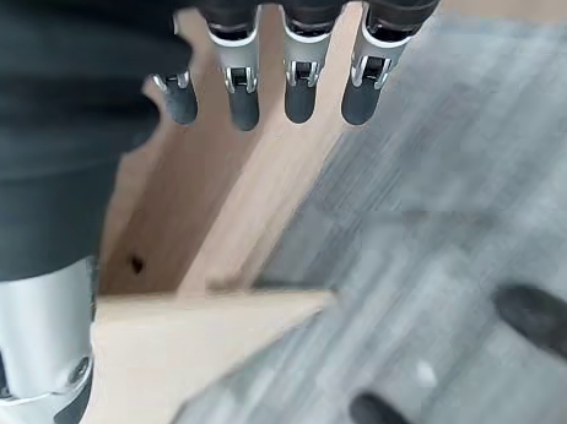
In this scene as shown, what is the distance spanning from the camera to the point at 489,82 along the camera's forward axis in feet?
2.086

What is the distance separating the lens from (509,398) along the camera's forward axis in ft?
1.870

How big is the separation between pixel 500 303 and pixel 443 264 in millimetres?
85

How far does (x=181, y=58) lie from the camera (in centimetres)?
6.3

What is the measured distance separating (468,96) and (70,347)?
69.7 cm

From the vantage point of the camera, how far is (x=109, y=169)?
0.197ft

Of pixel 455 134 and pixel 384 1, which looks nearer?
pixel 384 1

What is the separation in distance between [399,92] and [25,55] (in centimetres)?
72.0

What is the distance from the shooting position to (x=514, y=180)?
0.601 meters

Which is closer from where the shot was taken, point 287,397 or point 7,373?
point 7,373

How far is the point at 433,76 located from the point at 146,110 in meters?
0.701

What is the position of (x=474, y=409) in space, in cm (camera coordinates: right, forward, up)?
(26.1, 58.6, -27.5)

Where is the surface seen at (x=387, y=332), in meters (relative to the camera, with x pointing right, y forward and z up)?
(0.162, 0.655, -0.193)

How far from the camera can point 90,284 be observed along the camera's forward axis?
6.3 cm

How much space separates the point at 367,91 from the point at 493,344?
54.0 centimetres

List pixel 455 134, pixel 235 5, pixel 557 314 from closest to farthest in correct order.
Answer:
1. pixel 235 5
2. pixel 557 314
3. pixel 455 134

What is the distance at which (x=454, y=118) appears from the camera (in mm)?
652

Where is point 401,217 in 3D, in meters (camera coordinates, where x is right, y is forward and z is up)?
(0.189, 0.668, -0.009)

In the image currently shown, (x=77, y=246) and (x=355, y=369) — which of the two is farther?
(x=355, y=369)

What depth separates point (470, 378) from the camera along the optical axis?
593 millimetres

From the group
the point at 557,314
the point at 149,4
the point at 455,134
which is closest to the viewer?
the point at 149,4

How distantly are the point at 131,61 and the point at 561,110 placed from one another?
0.675 metres

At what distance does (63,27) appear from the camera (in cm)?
4.2
